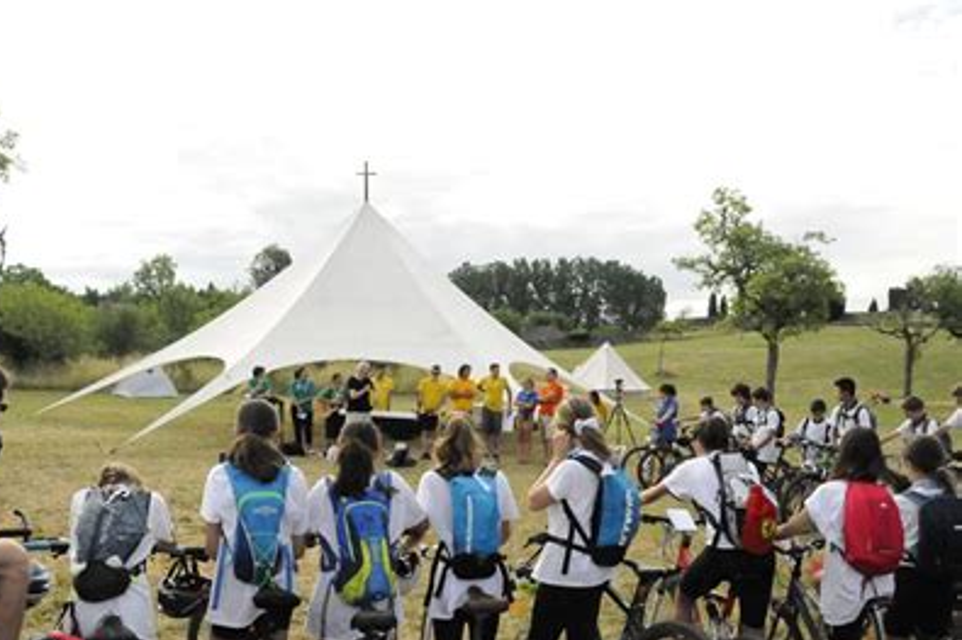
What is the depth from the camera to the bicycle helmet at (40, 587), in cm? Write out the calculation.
Opposite edges: (35, 562), (31, 607)
Actual size parallel to the image plane ~ 15.4 cm
Size in pixels = sqrt((35 - 31)**2 + (607 - 562)**2) = 45 px
Focal length ~ 1020 px
Distance from the camera = focal length * actual size / size in pixels = 1020 * 15.4 / 45 = 349.1 cm
